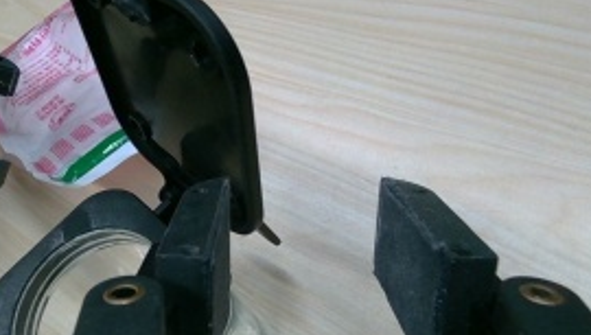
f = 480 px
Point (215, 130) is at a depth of 12 cm.
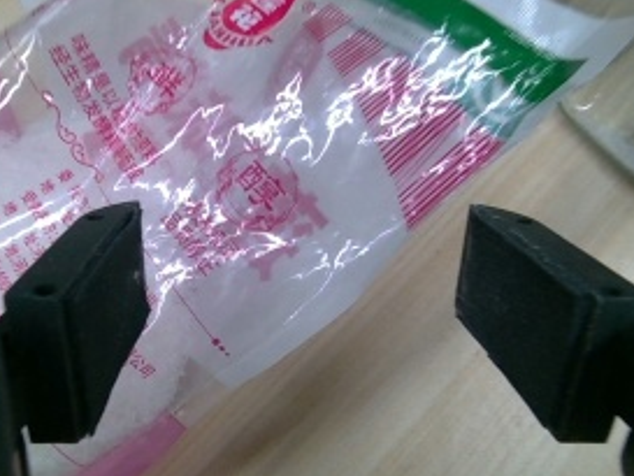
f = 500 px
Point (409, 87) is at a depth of 12 cm.
